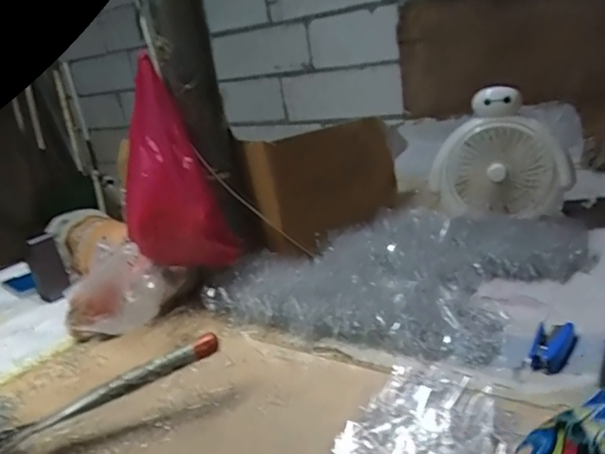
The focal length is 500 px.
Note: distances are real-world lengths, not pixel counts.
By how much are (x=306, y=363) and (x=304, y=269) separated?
16.7 centimetres

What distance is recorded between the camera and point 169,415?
597 mm

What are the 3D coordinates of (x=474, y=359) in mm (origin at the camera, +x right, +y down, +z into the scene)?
(212, 164, 619)

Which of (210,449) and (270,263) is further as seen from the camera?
(270,263)

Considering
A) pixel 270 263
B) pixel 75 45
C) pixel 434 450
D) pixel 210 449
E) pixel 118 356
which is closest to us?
pixel 434 450

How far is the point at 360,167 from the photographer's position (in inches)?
36.25

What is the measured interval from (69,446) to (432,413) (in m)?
0.41

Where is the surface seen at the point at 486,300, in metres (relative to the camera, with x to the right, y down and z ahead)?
(0.272, 0.108, 0.740)

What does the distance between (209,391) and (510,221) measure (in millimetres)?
606

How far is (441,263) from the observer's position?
814mm

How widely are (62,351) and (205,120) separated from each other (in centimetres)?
41.9

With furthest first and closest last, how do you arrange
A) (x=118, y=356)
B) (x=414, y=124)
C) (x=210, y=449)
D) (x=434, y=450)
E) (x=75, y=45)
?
(x=75, y=45) → (x=414, y=124) → (x=118, y=356) → (x=210, y=449) → (x=434, y=450)

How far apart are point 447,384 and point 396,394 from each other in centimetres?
6.2

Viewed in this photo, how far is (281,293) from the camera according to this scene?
73.8cm

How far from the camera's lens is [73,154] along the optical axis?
2.56 m

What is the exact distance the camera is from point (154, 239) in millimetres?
767

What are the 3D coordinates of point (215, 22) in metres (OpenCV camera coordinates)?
(-0.368, -0.864, 2.122)

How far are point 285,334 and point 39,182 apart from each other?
219.1 centimetres

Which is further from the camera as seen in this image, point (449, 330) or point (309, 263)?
point (309, 263)

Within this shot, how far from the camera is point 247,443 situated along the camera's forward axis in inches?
21.16

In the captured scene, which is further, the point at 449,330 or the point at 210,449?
the point at 449,330

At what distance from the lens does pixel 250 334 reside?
2.463ft

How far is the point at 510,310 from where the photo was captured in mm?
713
